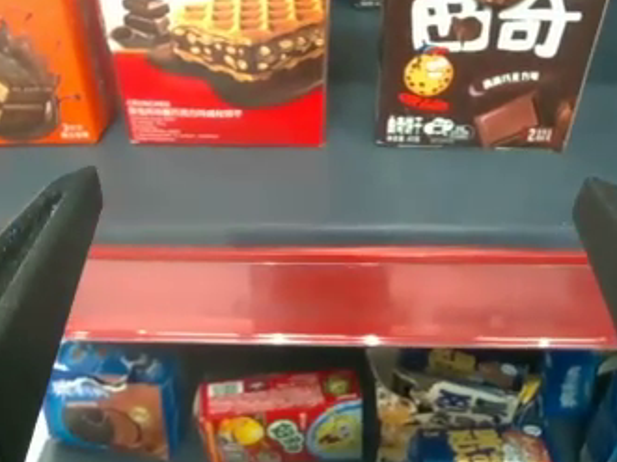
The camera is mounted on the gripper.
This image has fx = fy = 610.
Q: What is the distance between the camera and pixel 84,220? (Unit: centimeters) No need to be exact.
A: 12 cm
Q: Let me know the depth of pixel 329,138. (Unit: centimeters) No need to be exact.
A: 31 cm
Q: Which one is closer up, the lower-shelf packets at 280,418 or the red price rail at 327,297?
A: The red price rail
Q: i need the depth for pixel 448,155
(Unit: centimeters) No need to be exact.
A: 30 cm
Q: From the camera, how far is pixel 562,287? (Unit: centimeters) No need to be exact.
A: 25 cm
